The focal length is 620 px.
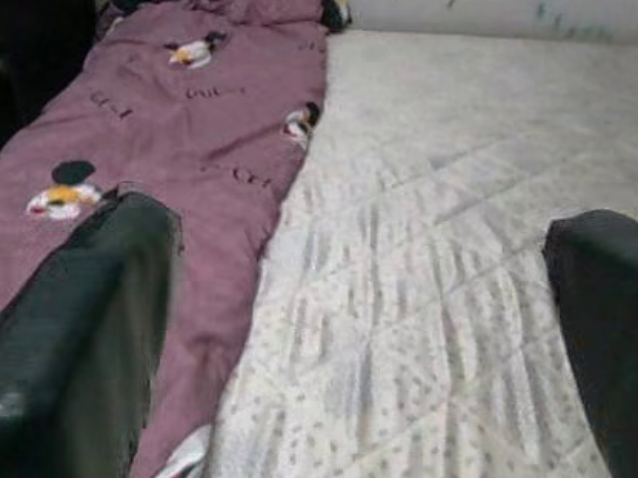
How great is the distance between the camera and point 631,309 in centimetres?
7.8

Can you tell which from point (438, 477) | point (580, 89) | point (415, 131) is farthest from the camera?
point (580, 89)

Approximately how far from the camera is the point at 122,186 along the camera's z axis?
0.75m

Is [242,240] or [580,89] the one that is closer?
[242,240]

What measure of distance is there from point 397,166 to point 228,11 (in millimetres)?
585

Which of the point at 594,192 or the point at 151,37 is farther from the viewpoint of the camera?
the point at 151,37

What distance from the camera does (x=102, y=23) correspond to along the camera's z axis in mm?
1304

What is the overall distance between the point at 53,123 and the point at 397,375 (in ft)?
2.12

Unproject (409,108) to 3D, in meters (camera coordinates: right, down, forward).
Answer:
(0.148, -0.213, 1.009)

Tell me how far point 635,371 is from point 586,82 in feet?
3.84

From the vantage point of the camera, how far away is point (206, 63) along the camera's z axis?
105.6 centimetres

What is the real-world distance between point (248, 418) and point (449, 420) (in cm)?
16.6

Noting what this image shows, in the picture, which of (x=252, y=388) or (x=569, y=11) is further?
(x=569, y=11)

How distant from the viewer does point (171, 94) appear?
961 mm

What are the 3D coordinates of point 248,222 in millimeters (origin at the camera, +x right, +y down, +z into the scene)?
(-80, -19, 706)

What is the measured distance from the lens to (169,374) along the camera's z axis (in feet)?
1.69

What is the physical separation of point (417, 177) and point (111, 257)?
0.78 meters

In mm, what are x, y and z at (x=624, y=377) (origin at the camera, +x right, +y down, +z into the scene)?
(39, 18, 81)

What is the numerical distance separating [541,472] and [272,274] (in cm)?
31.8

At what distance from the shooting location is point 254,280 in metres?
0.65

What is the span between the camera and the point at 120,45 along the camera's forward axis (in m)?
1.11

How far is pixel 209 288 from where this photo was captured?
614mm

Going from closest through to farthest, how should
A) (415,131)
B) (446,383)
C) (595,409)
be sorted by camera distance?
1. (595,409)
2. (446,383)
3. (415,131)
